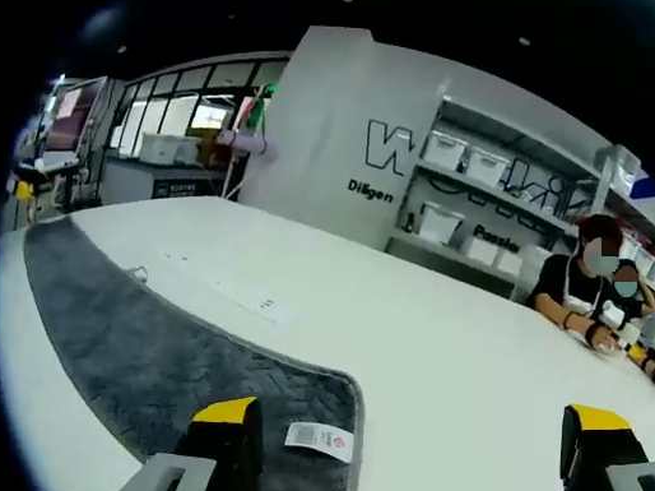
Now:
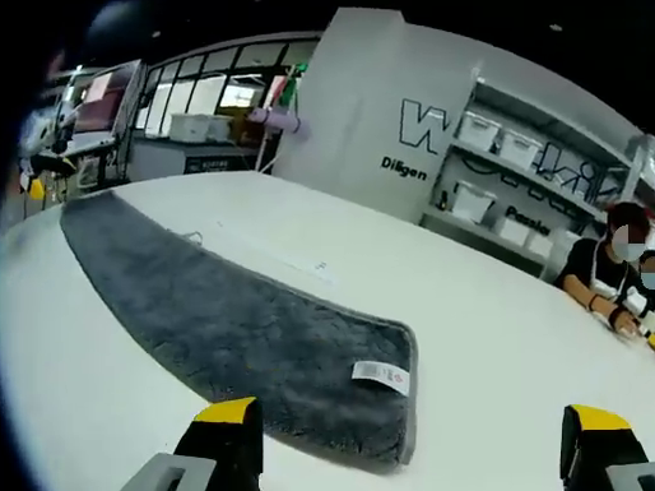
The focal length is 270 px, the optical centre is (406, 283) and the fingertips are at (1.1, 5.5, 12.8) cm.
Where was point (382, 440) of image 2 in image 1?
out of view
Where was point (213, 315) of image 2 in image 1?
[145, 364]
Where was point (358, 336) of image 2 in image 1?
[297, 390]
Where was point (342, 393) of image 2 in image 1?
[274, 460]
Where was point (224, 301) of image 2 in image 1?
[158, 347]
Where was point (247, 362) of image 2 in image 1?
[174, 422]
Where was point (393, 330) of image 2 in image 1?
[336, 382]
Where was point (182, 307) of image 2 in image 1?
[116, 353]
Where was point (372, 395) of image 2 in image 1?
[309, 463]
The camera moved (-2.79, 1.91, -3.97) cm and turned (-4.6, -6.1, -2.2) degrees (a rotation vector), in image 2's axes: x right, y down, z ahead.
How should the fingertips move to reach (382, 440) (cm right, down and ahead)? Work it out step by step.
Match in image 1: out of view, so can't triangulate
Depth ≈ 15.6 cm
Right of the camera ≈ -1.6 cm
Down from the camera ≈ 10.4 cm
Offset = (right, down, depth) - fingertips = (-1.6, 10.4, 15.6) - (1.1, 5.5, 12.8) = (-2.7, 4.9, 2.8) cm
Is that point where the fingertips would close? no
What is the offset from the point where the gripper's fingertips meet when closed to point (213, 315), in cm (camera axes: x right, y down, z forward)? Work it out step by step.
Match in image 1: (145, 364)
Lens distortion: too large to triangulate
Depth ≈ 20.8 cm
Right of the camera ≈ -18.4 cm
Down from the camera ≈ 3.1 cm
Offset = (right, down, depth) - fingertips = (-18.4, 3.1, 20.8) - (1.1, 5.5, 12.8) = (-19.5, -2.4, 8.0) cm
Is that point where the fingertips would close? no
